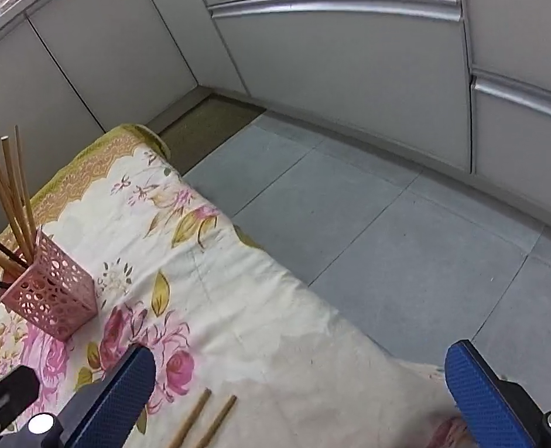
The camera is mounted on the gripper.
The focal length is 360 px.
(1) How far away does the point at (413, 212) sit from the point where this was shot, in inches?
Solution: approximately 27 in
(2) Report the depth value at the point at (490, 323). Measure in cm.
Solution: approximately 49 cm
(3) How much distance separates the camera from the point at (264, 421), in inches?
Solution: approximately 9 in
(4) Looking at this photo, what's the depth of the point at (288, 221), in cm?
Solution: approximately 80 cm
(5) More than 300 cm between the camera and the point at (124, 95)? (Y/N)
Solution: N
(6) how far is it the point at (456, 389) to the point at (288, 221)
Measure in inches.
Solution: approximately 28 in
